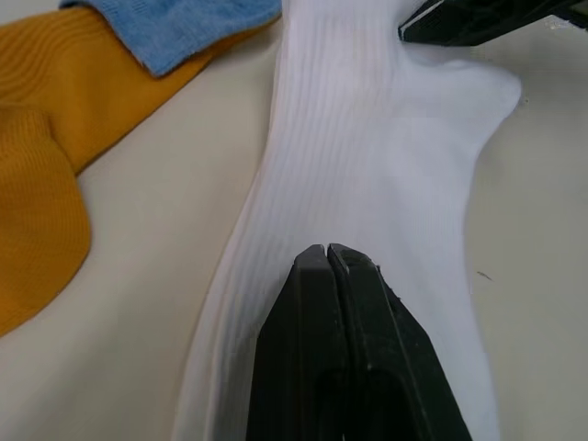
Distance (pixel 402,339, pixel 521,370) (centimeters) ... 7.5
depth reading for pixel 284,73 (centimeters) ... 12.8
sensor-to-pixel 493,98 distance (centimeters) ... 15.0
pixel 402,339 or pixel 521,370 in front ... pixel 402,339
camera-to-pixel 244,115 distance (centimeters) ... 15.2
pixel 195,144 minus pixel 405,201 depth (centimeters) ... 2.4
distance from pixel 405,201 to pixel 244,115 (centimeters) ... 7.7
